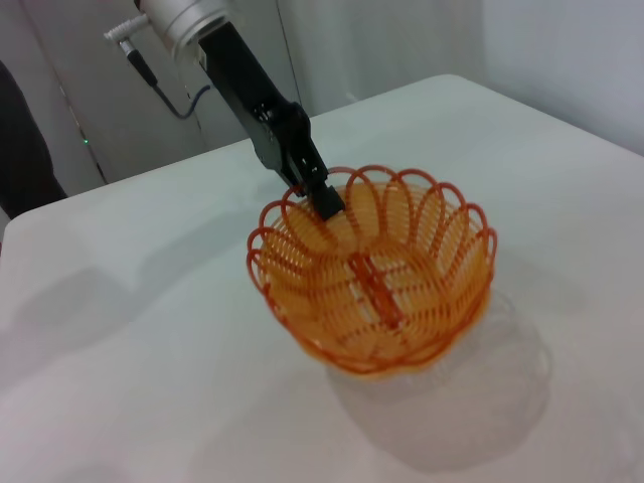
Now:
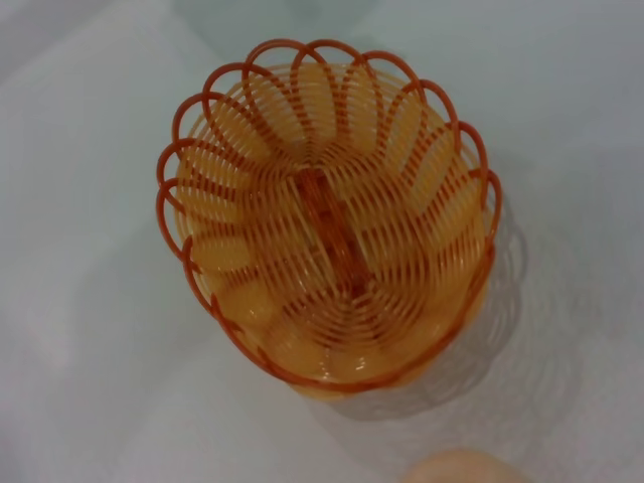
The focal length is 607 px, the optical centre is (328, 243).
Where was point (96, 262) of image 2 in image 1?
[225, 452]
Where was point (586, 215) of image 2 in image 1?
out of view
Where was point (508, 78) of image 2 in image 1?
[598, 338]
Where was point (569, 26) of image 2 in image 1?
out of view
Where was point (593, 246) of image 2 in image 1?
out of view
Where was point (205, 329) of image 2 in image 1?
out of view
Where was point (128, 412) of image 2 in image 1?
out of view
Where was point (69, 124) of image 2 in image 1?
[220, 334]
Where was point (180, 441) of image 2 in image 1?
out of view
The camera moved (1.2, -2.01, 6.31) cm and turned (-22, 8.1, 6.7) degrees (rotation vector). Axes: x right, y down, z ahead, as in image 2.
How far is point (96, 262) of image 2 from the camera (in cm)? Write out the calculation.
In image 1: (225, 452)
Lens distortion: small
Corrected for the turn = (225, 452) rotated by (22, -8.1, -6.7) degrees = (153, 229)
Parallax in x = 153 − 96 = 57 px
Pixels from centre = 153 − 328 = -175 px
Depth = (focal length × move right − pixels from centre × move ahead) ÷ parallax = (607 × 1.2 − (-175) × 6.31) ÷ 57 = (728.4 − (-1104.25)) ÷ 57 = 1832.65 ÷ 57 = 32.2 cm
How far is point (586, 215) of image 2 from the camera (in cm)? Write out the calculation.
In image 1: out of view, so can't triangulate
Depth by eye ≈ 29.5 cm
